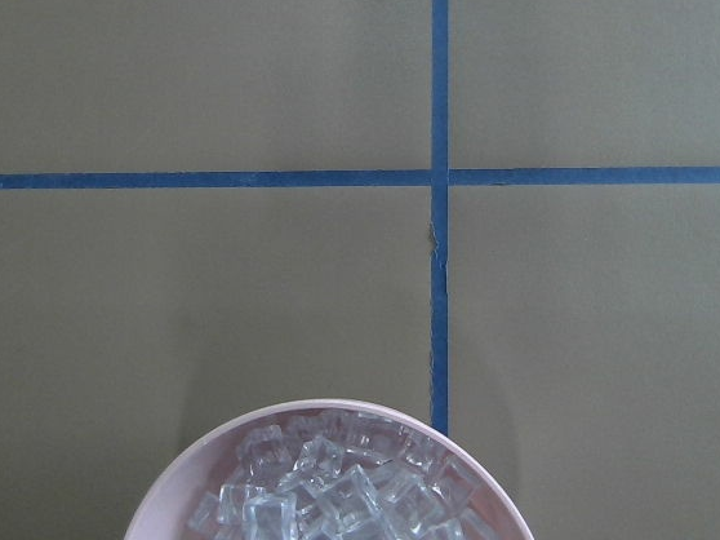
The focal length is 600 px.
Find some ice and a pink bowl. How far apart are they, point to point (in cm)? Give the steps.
Ice: pixel (270, 519), depth ≈ 29.8 cm
Pink bowl: pixel (204, 465), depth ≈ 31.0 cm
Difference in the image plane ≈ 4.2 cm
Depth difference = 31.0 - 29.8 = 1.2 cm
Straight-line distance = √(difference in the image plane² + depth difference²) = √(4.2² + 1.2²) = 4.4 cm
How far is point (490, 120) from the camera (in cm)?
37.0
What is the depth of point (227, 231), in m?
0.382
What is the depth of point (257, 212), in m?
0.381
